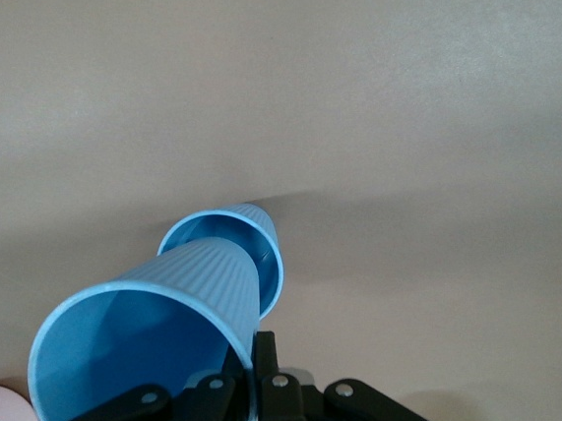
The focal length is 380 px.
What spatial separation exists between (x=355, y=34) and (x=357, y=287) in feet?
0.721

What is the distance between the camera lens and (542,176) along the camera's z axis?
1.056 feet

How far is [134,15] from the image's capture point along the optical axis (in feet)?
1.044

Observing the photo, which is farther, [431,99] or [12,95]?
[12,95]

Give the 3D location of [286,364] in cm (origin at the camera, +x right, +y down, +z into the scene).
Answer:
(0.6, 15.2, 37.3)

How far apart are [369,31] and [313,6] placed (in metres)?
0.050

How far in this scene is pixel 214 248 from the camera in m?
0.192

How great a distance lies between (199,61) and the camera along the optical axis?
12.68 inches

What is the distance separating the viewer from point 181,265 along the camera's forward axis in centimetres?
15.3

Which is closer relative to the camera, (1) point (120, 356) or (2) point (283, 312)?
(1) point (120, 356)

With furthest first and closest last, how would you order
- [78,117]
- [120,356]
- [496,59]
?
[78,117] → [496,59] → [120,356]

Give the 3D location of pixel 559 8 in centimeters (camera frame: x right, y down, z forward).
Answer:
(21.7, -15.8, 29.6)

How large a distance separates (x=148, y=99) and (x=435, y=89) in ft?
0.802

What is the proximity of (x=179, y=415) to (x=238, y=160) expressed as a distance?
0.256 m

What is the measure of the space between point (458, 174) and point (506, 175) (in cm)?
4.0

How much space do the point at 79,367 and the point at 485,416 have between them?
1.259 feet

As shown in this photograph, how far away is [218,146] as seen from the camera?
0.335 meters

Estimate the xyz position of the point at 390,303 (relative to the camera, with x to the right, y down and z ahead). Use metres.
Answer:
(0.102, 0.087, 0.355)

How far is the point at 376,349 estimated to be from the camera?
365mm

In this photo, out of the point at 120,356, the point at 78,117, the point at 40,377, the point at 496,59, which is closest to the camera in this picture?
the point at 40,377

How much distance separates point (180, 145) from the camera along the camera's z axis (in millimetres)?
338

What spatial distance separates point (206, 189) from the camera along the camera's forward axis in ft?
1.128

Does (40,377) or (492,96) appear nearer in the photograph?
(40,377)
